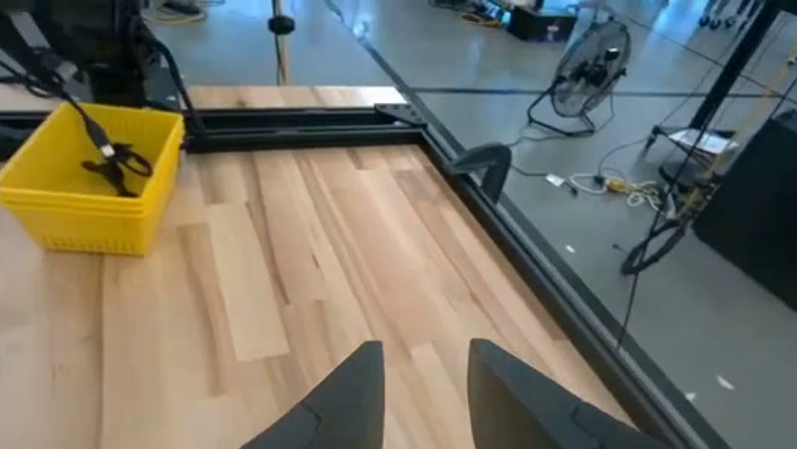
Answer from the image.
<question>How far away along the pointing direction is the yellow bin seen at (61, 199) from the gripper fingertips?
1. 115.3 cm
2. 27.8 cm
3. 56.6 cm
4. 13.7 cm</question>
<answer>2. 27.8 cm</answer>
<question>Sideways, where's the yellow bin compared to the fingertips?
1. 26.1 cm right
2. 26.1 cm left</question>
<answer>2. 26.1 cm left</answer>
